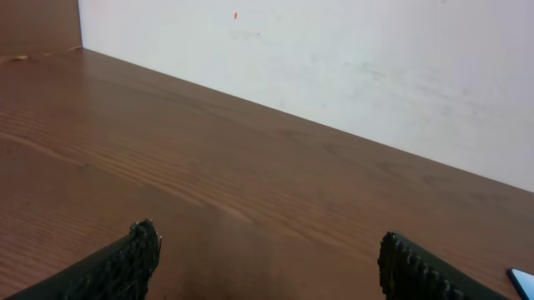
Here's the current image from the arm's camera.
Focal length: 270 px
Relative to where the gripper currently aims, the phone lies three hundred twenty-eight millimetres to the right and two hundred thirty-one millimetres down.
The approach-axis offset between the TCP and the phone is one hundred seventy-one millimetres.
